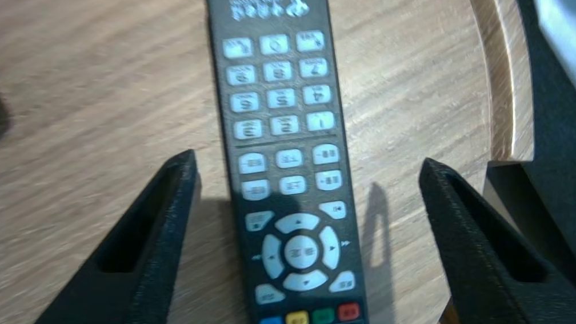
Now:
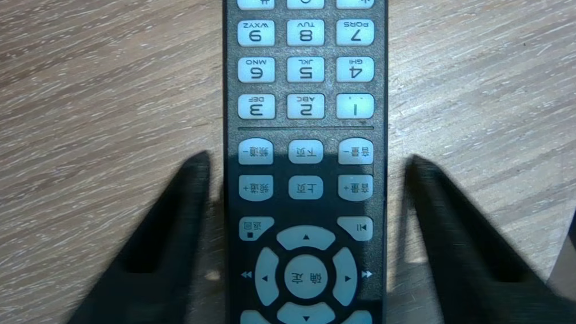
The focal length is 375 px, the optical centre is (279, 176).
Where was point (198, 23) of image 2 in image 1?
[187, 68]
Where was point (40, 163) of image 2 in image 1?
[68, 195]
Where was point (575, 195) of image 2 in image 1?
[483, 166]
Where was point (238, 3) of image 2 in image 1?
[224, 53]
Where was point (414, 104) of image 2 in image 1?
[361, 113]
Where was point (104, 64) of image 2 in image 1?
[114, 108]
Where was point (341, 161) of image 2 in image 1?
[316, 162]
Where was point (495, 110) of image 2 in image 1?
[420, 111]
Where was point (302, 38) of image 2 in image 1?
[276, 75]
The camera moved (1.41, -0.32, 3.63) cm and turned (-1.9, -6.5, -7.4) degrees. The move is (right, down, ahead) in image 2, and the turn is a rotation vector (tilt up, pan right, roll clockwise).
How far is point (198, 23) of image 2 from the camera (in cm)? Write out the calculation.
Match in image 1: (187, 68)
Lens distortion: small
Corrected for the turn = (187, 68) rotated by (1.9, 6.5, 7.4) degrees = (245, 48)
Parallax in x = 245 - 198 = 47 px
Pixels from centre = 245 - 279 = -34 px
Depth = (focal length * move right - pixels from centre * move ahead) / parallax = (375 * 1.41 - (-34) * 3.63) / 47 = (528.75 - (-123.42)) / 47 = 652.17 / 47 = 13.9 cm
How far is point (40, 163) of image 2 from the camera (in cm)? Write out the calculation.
Match in image 1: (68, 195)
Lens distortion: small
Corrected for the turn = (68, 195) rotated by (1.9, 6.5, 7.4) degrees = (121, 159)
Parallax in x = 121 - 40 = 81 px
Pixels from centre = 121 - 279 = -158 px
Depth = (focal length * move right - pixels from centre * move ahead) / parallax = (375 * 1.41 - (-158) * 3.63) / 81 = (528.75 - (-573.54)) / 81 = 1102.29 / 81 = 13.6 cm
